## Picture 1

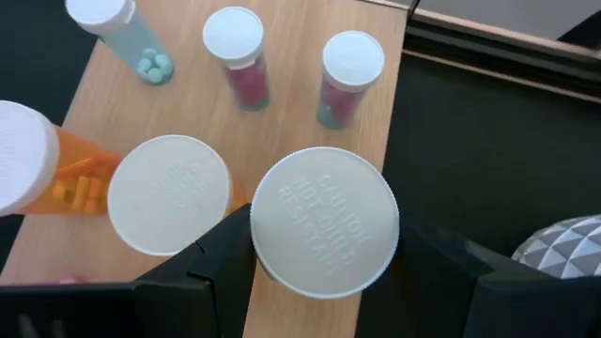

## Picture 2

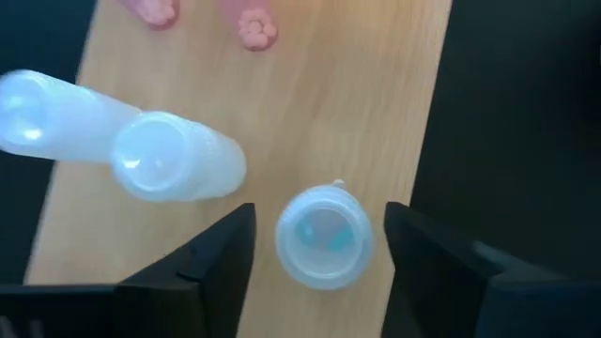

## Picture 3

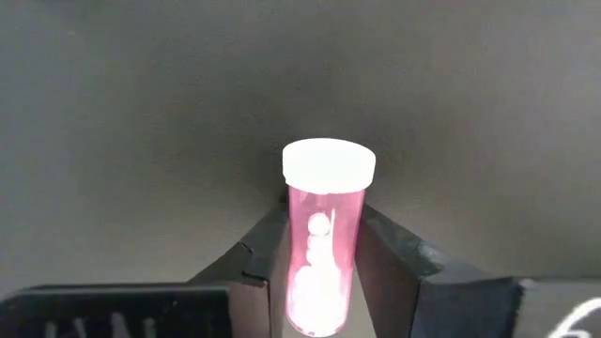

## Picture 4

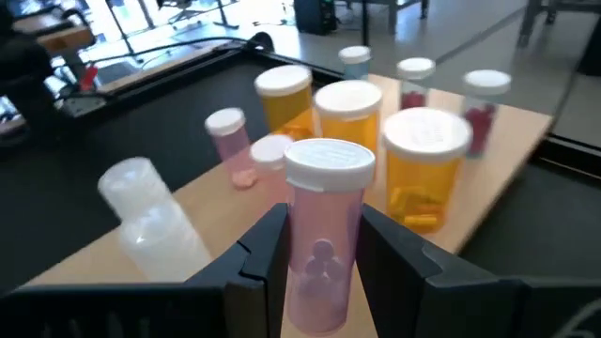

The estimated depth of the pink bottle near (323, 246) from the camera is 93 mm.
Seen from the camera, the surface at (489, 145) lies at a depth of 253 mm.
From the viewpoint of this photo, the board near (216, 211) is 246 mm away.
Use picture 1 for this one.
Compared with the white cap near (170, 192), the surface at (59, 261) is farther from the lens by 61 mm.
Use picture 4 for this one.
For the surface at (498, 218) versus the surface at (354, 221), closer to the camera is the surface at (354, 221).
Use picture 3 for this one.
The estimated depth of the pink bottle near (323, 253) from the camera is 89 mm.
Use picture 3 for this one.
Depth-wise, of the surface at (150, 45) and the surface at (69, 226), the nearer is the surface at (150, 45).
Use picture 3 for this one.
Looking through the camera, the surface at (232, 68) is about 98 mm away.
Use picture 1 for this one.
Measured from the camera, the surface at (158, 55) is 191 mm away.
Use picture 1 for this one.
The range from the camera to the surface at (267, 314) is 173 mm.
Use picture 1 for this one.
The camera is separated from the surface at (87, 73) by 202 mm.
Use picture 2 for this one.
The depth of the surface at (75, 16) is 226 mm.
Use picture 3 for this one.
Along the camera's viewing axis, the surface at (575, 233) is 123 mm out.
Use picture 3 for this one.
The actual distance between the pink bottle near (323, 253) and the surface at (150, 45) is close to 82 mm.
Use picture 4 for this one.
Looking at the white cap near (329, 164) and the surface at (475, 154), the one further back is the surface at (475, 154).
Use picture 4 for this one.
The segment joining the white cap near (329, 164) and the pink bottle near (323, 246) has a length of 26 mm.
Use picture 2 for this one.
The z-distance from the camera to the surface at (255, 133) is 171 mm.
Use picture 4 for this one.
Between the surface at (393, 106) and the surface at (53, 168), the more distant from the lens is the surface at (53, 168).
